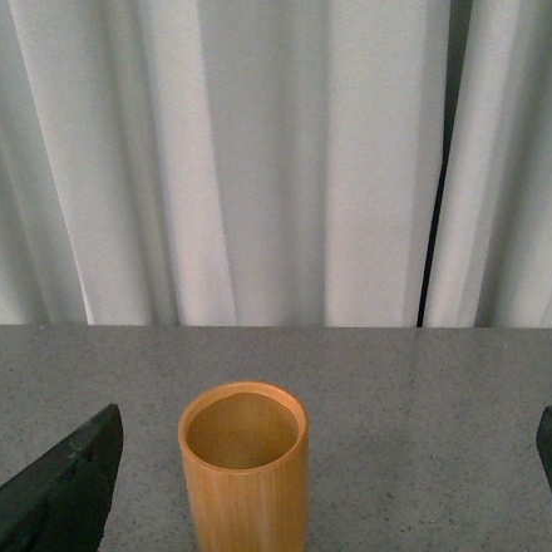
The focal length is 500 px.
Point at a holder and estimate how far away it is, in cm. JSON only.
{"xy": [244, 488], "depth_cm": 28.1}
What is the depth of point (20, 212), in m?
0.64
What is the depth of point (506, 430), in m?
0.48
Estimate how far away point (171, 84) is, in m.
0.50
